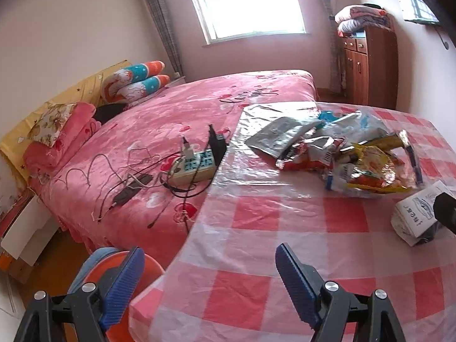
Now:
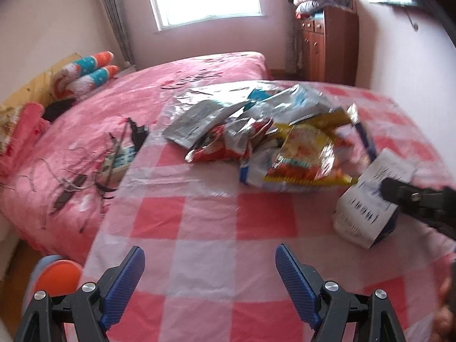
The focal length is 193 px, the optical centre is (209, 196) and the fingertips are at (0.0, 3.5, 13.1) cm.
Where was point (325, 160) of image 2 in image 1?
[388, 174]
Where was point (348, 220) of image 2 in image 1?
[402, 222]
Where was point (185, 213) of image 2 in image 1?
[282, 210]
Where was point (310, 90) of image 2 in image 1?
[370, 116]
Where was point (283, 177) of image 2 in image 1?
[362, 185]
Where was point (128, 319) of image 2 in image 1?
[232, 300]
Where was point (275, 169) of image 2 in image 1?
[356, 178]
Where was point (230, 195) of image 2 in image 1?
[316, 198]
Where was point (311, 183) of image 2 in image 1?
[378, 191]
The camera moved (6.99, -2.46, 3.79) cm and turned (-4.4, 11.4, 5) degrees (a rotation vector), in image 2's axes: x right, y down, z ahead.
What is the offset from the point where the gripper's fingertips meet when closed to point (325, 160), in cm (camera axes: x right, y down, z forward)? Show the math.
In image 1: (388, 174)
Lens distortion: too large to triangulate
Depth ≈ 15.0 cm
Right of the camera ≈ 10.5 cm
Down from the camera ≈ -3.2 cm
From the fingertips = (right, down, depth) - fingertips = (10.5, -3.2, 15.0) - (0.0, 3.5, 13.1) = (10.5, -6.7, 1.9) cm
Between the fingers? no
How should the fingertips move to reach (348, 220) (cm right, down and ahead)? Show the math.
In image 1: (402, 222)
Lens distortion: too large to triangulate
Depth ≈ 13.6 cm
Right of the camera ≈ 12.2 cm
Down from the camera ≈ 2.2 cm
From the fingertips = (right, down, depth) - fingertips = (12.2, 2.2, 13.6) - (0.0, 3.5, 13.1) = (12.2, -1.3, 0.5) cm
Between the fingers? no
